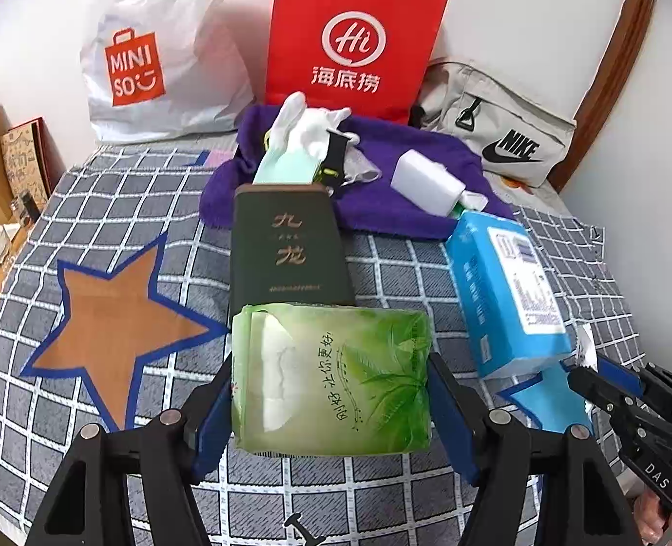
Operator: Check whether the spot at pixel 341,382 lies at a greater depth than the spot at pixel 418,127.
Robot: no
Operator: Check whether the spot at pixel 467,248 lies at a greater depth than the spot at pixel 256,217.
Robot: yes
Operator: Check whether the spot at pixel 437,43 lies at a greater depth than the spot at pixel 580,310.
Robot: yes
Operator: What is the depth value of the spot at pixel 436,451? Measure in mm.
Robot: around 188mm
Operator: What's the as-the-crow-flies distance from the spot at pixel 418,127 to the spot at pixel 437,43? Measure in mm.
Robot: around 179mm
